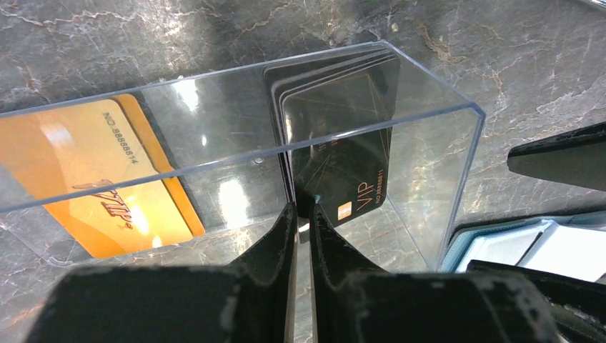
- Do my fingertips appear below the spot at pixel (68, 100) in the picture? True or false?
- True.
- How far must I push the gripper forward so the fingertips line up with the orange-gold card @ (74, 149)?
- 8 mm.
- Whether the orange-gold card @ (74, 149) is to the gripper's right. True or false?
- False.
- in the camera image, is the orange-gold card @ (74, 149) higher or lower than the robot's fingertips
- Higher.
